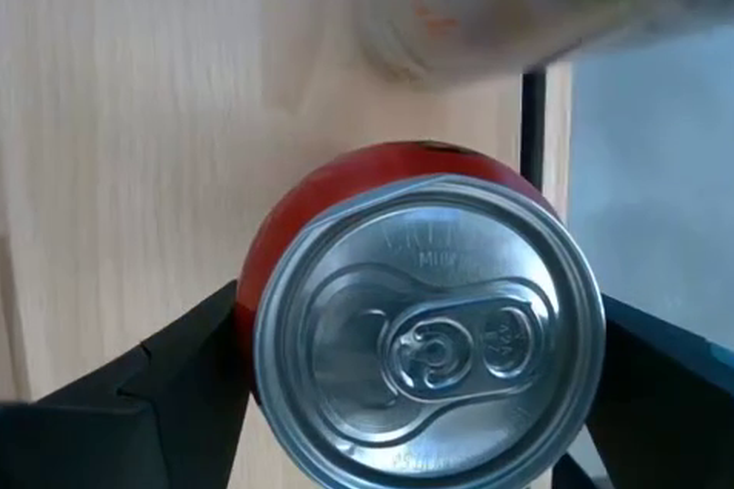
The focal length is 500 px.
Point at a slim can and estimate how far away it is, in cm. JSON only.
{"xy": [419, 305], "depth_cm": 7.9}
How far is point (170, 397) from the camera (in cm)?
6.2
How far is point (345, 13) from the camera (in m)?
0.186
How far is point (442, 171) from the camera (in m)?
0.081
